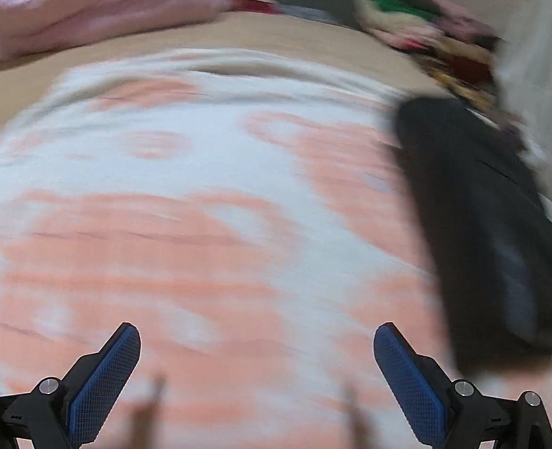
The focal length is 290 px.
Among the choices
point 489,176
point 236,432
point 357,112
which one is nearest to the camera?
point 236,432

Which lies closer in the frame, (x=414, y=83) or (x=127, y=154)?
(x=127, y=154)

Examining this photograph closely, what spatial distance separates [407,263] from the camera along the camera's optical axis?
8.65 inches

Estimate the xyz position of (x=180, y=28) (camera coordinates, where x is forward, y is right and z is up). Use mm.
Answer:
(713, -283, 625)

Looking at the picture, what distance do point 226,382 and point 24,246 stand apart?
17.8cm

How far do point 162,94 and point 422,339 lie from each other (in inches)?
15.15

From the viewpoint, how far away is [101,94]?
0.307 meters

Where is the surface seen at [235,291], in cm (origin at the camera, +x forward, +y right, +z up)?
(17.1, -2.5, -4.1)

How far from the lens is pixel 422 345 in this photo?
0.552 feet

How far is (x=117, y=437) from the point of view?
95 mm

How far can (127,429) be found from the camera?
0.099 metres

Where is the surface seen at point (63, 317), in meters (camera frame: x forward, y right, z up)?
(0.130, -0.126, -0.053)

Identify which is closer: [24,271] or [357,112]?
[24,271]

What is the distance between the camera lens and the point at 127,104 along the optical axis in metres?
0.302

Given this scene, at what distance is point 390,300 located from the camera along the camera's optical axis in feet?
0.622

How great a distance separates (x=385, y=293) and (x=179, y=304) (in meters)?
0.142

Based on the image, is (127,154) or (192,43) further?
(192,43)

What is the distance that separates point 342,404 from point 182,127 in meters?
0.292

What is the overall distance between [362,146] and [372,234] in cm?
15.2

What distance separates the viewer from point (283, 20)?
110.9 centimetres

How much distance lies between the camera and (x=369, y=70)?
0.682 meters

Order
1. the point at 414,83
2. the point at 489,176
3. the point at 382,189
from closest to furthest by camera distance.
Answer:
the point at 489,176
the point at 382,189
the point at 414,83

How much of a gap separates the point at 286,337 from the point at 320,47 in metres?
0.879
